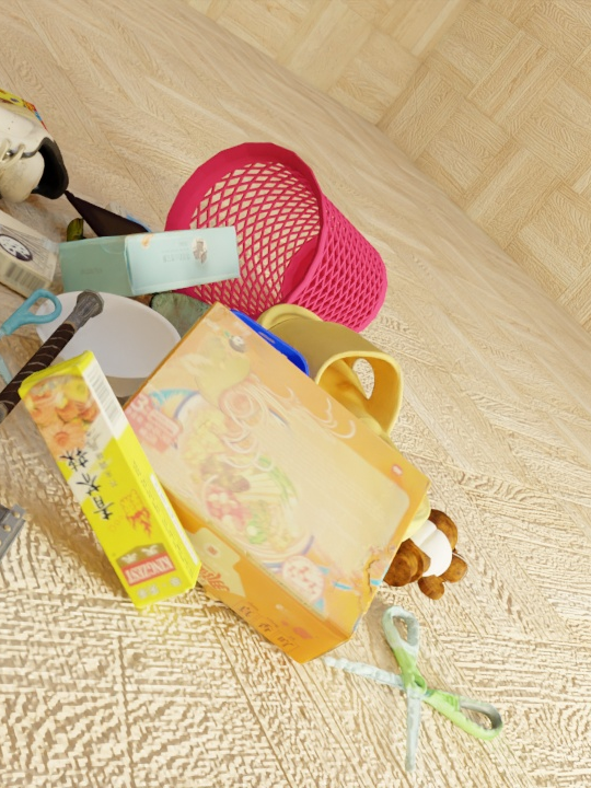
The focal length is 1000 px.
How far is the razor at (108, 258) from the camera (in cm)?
95.2
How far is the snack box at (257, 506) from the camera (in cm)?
66.0
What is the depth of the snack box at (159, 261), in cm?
88.7
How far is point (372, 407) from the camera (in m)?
0.784
